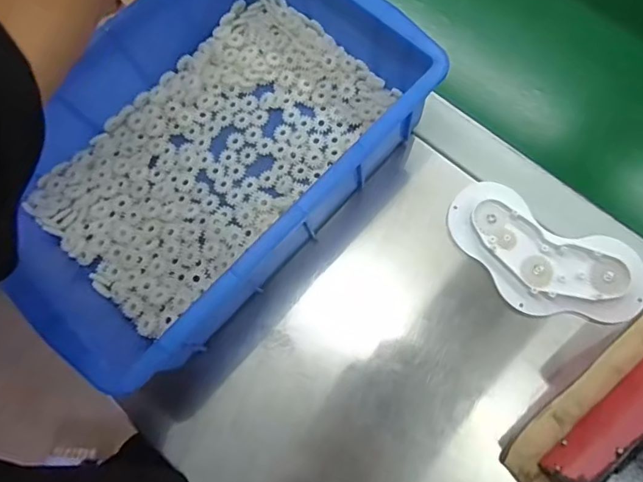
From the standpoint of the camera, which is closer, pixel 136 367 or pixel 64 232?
pixel 136 367

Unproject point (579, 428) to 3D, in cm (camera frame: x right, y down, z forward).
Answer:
(17.0, 12.2, 31.9)

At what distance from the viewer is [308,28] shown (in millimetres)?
402

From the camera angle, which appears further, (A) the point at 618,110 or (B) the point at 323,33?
(A) the point at 618,110

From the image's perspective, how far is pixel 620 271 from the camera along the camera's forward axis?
0.339 m

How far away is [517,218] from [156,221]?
279mm

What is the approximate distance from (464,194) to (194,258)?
0.214 m

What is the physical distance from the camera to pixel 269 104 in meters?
0.400

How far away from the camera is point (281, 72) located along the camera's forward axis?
1.308ft

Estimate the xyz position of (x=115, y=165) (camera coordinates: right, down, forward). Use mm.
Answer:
(-164, -63, 401)

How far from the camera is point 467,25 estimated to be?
3.931ft

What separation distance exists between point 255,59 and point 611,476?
1.225 ft

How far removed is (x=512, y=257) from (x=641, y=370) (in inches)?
4.38

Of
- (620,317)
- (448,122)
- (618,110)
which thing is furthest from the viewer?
(618,110)

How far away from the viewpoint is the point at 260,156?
15.59 inches

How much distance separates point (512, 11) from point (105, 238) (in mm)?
1145

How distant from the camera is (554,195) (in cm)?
36.4

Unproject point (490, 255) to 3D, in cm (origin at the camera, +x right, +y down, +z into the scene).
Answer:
(12.6, 1.0, 35.4)

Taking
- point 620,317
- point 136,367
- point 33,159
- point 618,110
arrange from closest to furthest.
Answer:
point 33,159, point 136,367, point 620,317, point 618,110

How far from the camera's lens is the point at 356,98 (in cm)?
39.1

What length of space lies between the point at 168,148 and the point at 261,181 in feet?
0.277

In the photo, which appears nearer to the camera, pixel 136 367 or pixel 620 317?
pixel 136 367

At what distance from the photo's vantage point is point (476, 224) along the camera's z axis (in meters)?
0.358
